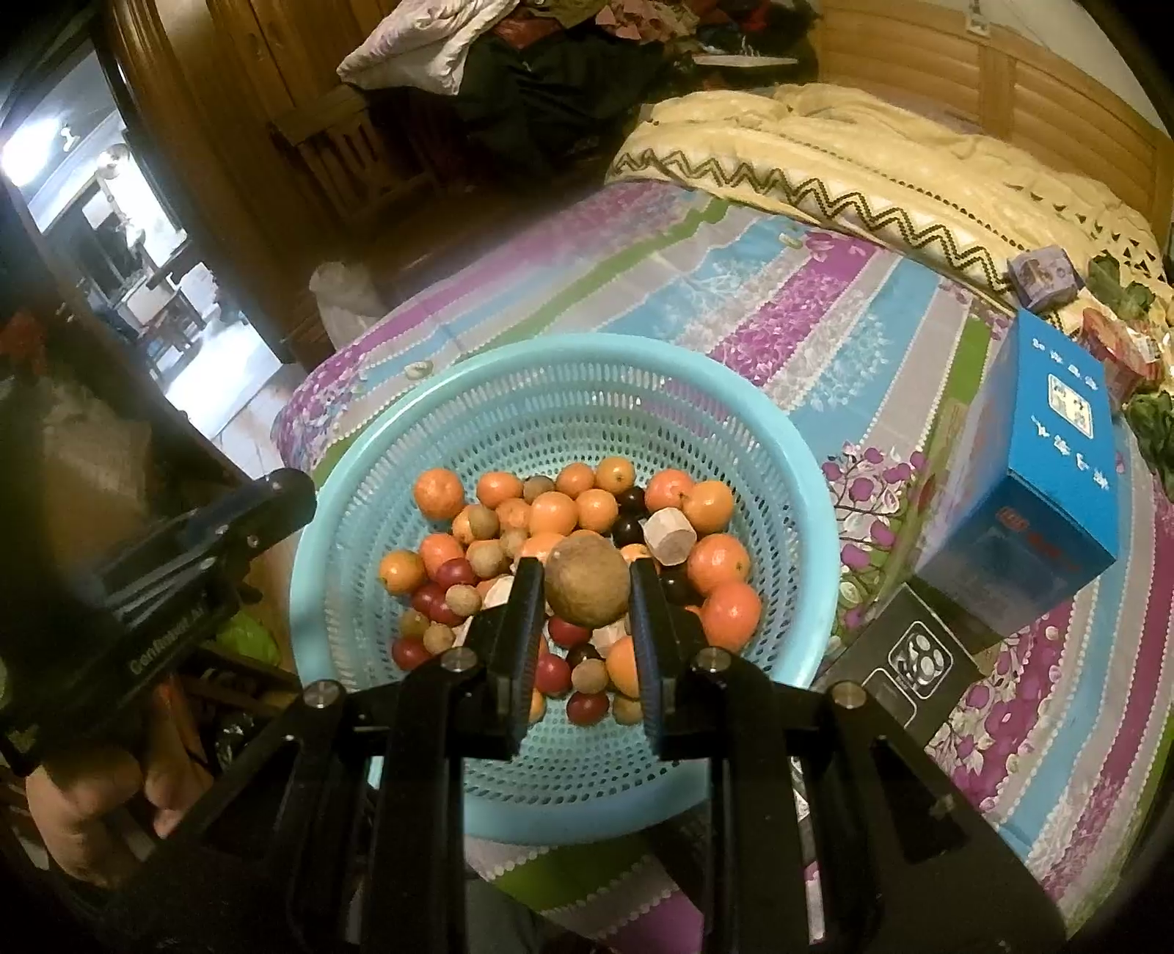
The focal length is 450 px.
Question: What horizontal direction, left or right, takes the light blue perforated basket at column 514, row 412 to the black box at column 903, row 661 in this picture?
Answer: right

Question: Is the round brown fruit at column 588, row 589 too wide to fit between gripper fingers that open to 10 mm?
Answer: Yes.

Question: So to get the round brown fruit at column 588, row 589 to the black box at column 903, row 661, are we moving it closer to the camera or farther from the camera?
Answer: farther

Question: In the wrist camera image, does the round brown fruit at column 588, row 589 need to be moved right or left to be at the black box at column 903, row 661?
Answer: right

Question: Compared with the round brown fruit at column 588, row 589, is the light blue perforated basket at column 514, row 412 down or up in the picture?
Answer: up

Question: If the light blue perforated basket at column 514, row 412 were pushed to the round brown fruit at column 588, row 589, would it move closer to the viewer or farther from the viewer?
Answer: closer

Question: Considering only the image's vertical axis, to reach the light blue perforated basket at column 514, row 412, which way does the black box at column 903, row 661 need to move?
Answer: up

